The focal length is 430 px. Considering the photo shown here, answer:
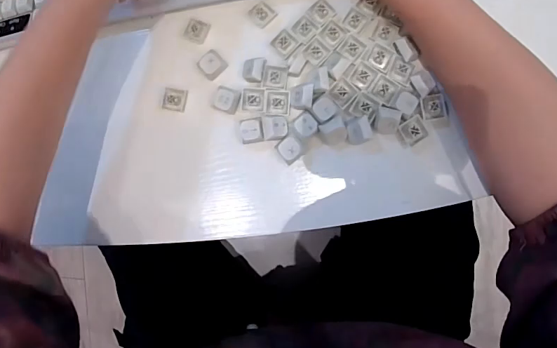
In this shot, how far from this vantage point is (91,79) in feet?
1.067

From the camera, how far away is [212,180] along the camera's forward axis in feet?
1.008

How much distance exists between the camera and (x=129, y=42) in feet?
1.047

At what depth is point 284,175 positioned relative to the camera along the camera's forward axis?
0.300 meters

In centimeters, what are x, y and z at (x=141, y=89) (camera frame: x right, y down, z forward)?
(-10.5, -6.4, 31.4)

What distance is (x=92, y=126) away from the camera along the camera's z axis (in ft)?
1.052

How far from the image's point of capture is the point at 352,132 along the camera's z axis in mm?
289

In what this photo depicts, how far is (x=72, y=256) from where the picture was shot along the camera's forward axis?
111.1 cm

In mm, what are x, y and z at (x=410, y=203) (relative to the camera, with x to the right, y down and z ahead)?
(92, 23, 293)

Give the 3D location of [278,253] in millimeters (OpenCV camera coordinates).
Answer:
(3, 116, 623)

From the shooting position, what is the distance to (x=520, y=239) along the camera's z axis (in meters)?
0.258

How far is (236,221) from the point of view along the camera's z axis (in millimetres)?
305
